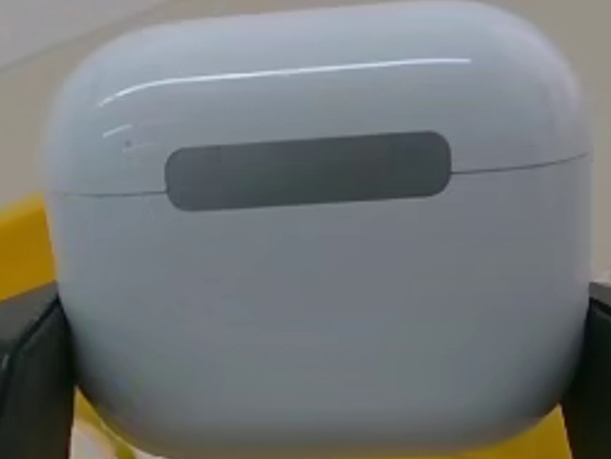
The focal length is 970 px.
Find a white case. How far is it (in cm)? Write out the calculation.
Position in the image: (322, 212)
Opposite edges: (54, 248), (586, 217)
Span in the image = √((586 − 54)² + (248 − 217)²) = 533 px
Physical span ≈ 4.7 cm
Distance from the camera = focal length × physical span / span in the image = 970 × 4.7 / 533 = 8.6 cm
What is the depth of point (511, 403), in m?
0.09
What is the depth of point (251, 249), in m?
0.09
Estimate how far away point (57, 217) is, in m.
0.09
